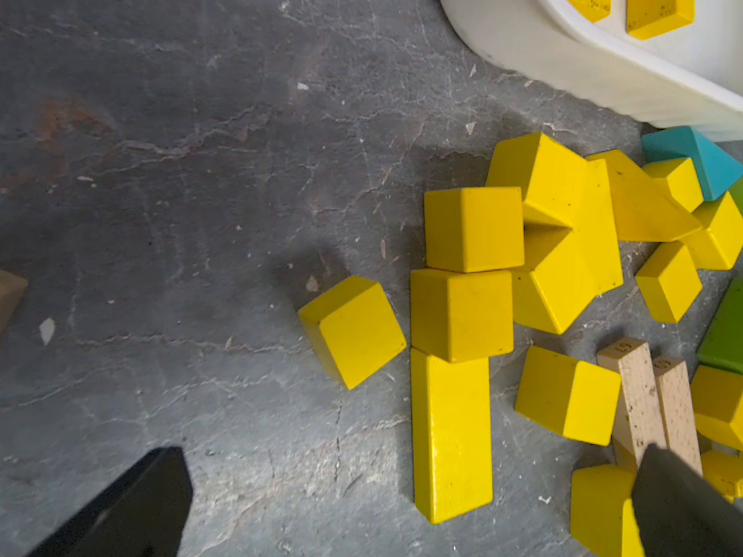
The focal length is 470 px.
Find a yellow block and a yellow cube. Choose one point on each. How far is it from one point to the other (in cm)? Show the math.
Yellow block: at (450, 388), depth ~ 18.4 cm
Yellow cube: at (566, 391), depth ~ 19.8 cm
Difference across the image ~ 5.1 cm
Depth difference = 19.8 - 18.4 = 1.4 cm
Total distance = sqrt(difference across the image**2 + depth difference**2) = sqrt(5.1**2 + 1.4**2) = 5.3 cm
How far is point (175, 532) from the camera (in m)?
0.093
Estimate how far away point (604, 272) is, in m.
0.228
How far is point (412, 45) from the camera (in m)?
0.198
